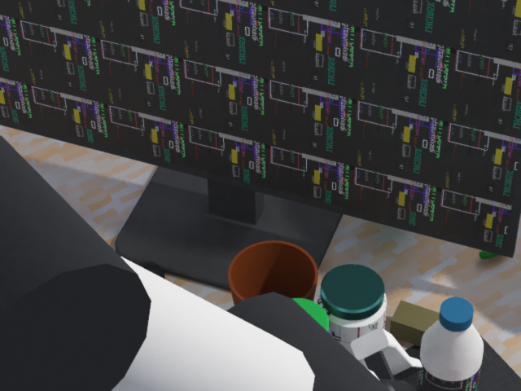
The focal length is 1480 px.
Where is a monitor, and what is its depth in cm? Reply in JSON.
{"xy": [280, 116], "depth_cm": 146.6}
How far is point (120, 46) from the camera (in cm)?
147.8
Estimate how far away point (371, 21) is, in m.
1.337
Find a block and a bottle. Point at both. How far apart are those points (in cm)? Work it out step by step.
Block: at (411, 322), depth ≈ 149.4 cm
Bottle: at (451, 350), depth ≈ 133.2 cm
Gap in the image plane ≈ 2.3 cm
Depth gap = 149.4 - 133.2 = 16.2 cm
Total distance = √(gap in the image plane² + depth gap²) = √(2.3² + 16.2²) = 16.4 cm
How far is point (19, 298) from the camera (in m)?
0.611
